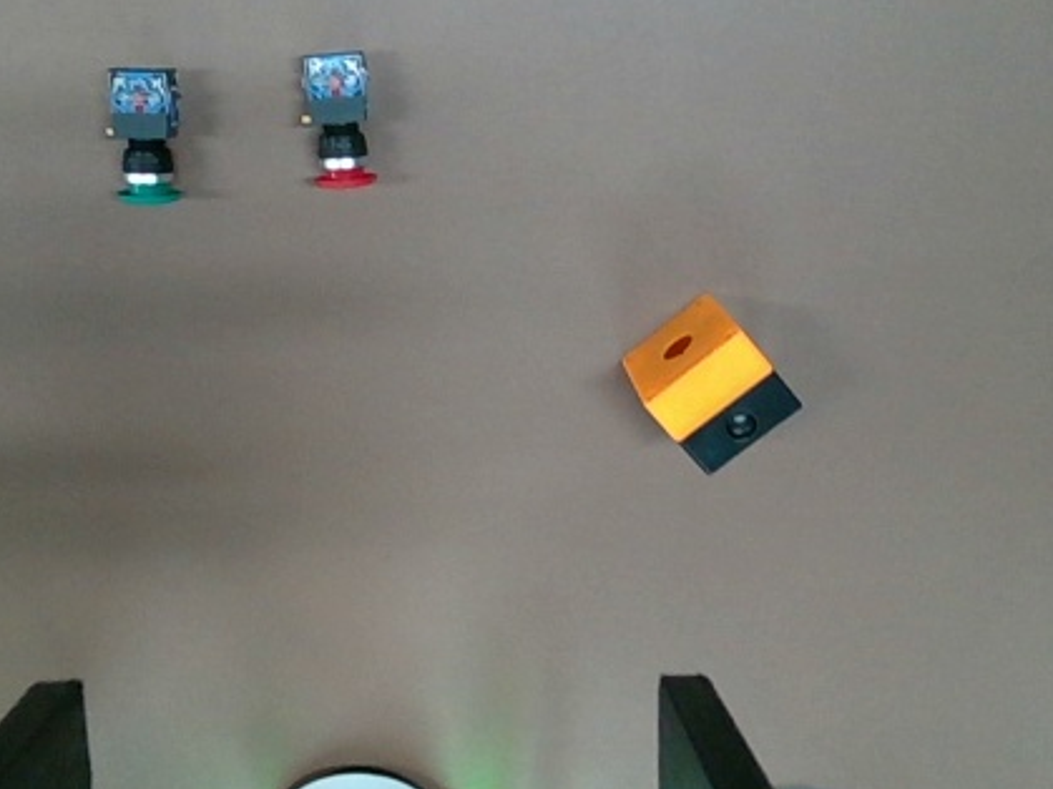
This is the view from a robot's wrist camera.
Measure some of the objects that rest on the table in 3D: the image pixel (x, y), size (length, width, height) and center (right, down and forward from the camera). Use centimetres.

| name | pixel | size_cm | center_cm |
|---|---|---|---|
| orange and black block | [704, 380] | [7.2, 7.2, 7.6] | [10.9, -1.3, 62.1] |

